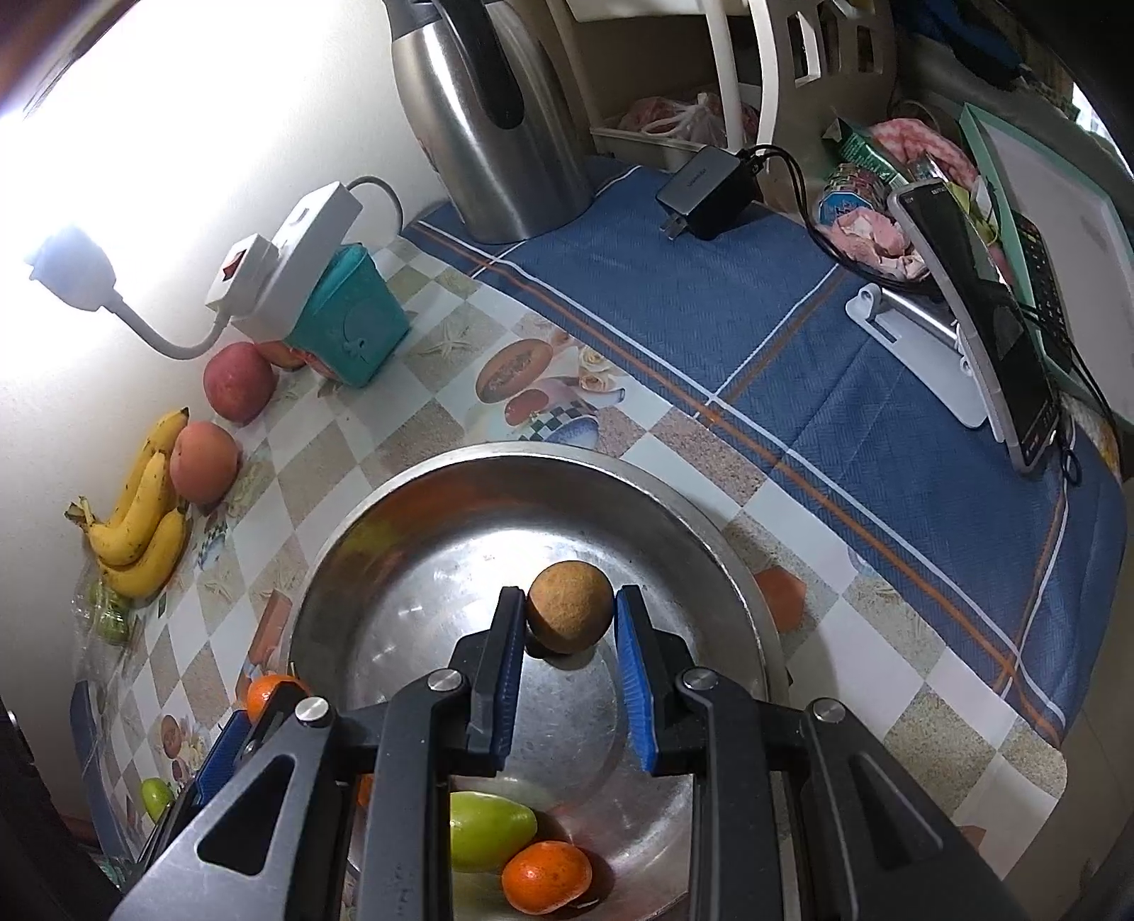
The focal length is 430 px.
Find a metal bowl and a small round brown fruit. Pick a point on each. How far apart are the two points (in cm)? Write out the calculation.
Metal bowl: pixel (415, 567), depth ≈ 21.4 cm
Small round brown fruit: pixel (568, 596), depth ≈ 11.4 cm
Difference in the image plane ≈ 8.0 cm
Depth difference = 21.4 − 11.4 = 10.0 cm
Total distance = √(difference in the image plane² + depth difference²) = √(8.0² + 10.0²) = 12.8 cm
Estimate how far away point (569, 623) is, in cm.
11.3
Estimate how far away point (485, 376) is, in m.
0.260
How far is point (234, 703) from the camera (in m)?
0.213
